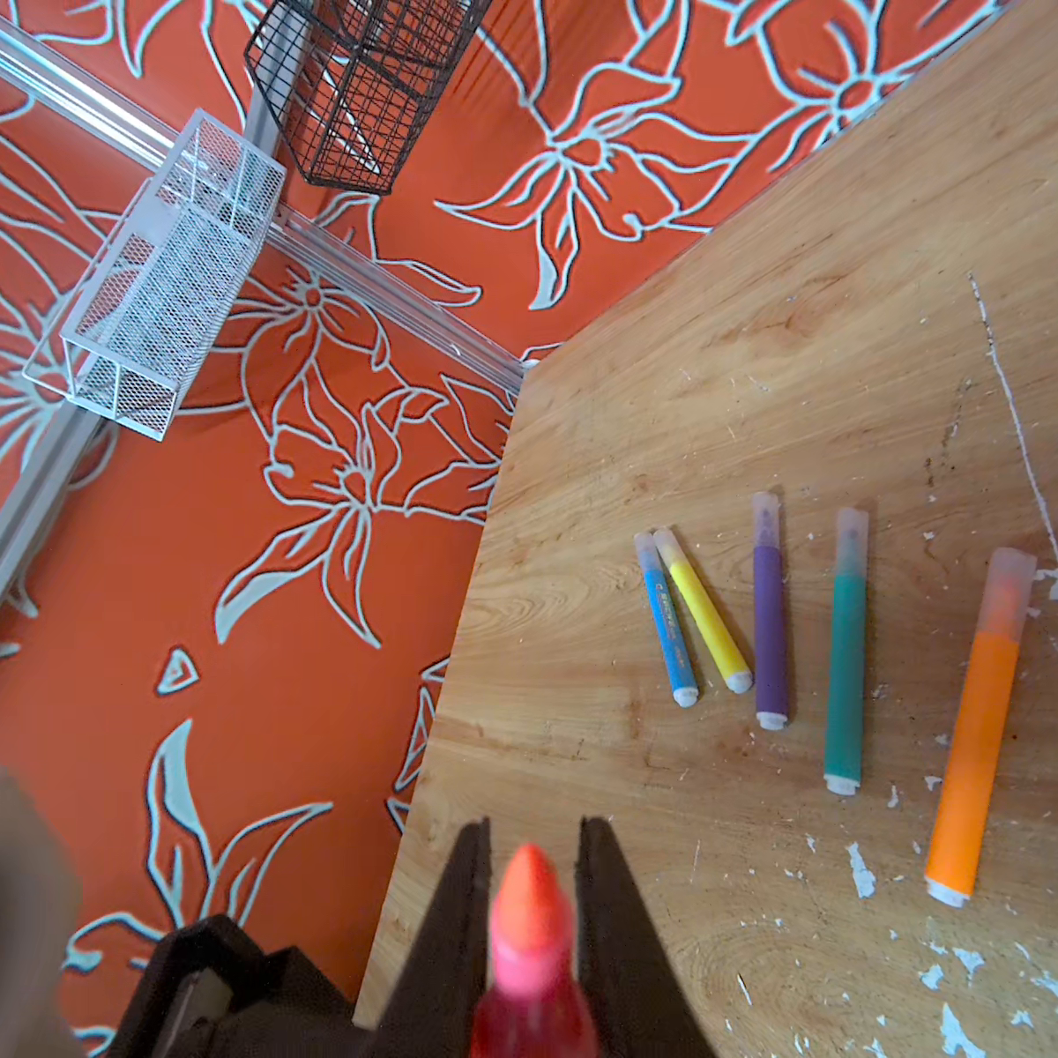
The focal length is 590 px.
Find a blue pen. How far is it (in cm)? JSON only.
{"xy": [675, 655], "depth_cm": 38.2}
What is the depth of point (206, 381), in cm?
64.9
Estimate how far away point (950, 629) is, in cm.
26.8
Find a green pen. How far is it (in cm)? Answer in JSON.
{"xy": [852, 519], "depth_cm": 31.8}
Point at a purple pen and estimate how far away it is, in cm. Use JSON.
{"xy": [770, 563], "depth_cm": 35.1}
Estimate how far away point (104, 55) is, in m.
0.592
